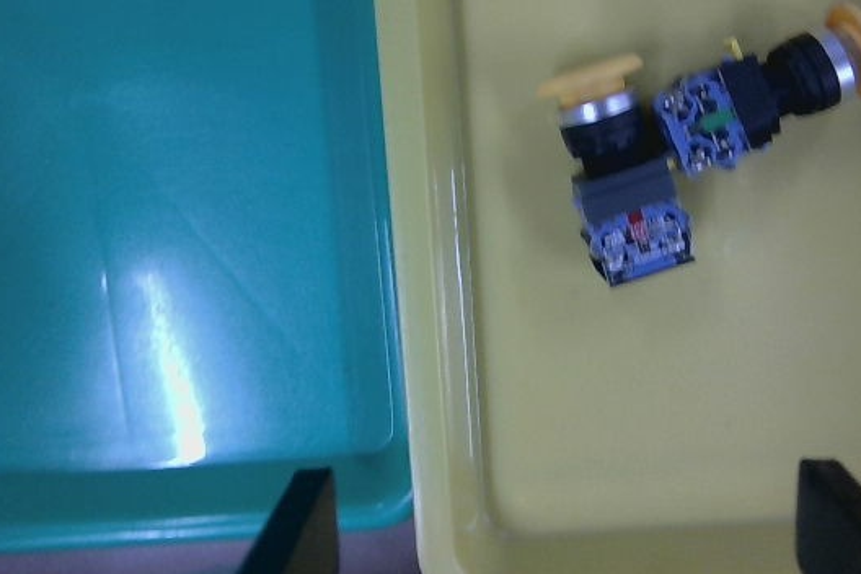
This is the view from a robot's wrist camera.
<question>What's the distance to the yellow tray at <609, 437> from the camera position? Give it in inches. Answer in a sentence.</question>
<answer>The yellow tray at <609, 437> has a depth from the camera of 12.0 inches.</answer>
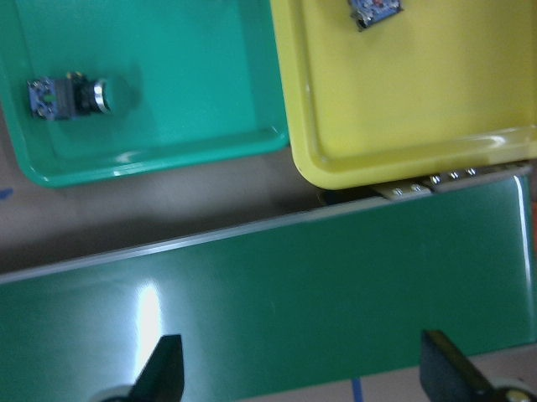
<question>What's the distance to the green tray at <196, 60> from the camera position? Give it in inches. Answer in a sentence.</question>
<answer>The green tray at <196, 60> has a depth from the camera of 13.9 inches.</answer>
